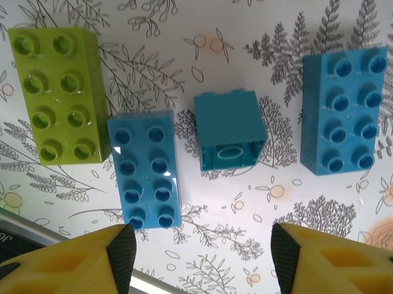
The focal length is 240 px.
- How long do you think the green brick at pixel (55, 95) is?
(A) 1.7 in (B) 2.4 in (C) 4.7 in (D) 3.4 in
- (B) 2.4 in
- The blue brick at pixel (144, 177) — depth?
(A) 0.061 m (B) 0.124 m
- (B) 0.124 m
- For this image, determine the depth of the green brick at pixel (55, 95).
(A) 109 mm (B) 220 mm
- (A) 109 mm
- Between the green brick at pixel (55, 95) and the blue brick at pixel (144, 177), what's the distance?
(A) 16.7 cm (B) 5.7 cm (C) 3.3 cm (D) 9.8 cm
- (B) 5.7 cm
